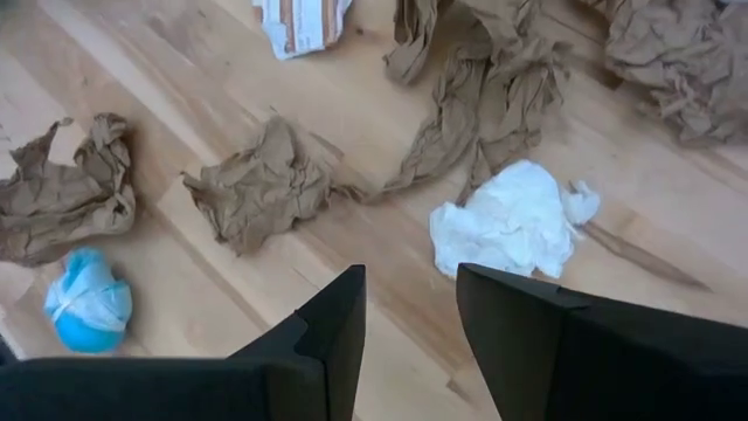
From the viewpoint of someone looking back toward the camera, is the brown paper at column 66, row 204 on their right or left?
Right.

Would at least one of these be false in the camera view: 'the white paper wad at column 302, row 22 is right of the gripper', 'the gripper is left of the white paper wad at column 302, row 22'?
Yes.

